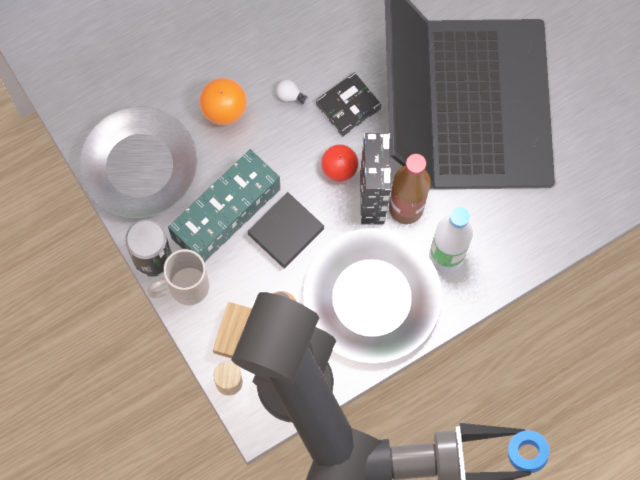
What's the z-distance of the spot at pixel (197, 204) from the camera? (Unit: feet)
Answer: Approximately 8.0 feet.
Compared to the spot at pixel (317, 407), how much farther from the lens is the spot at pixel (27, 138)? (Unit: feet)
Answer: The gap is 3.7 feet.
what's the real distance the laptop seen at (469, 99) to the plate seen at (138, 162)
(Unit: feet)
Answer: 1.9 feet or so.
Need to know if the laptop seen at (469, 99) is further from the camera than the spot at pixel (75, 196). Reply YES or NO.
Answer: NO
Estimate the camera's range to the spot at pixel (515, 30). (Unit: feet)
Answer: 8.5 feet or so.
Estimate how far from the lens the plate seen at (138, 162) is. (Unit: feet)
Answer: Maybe 8.3 feet.
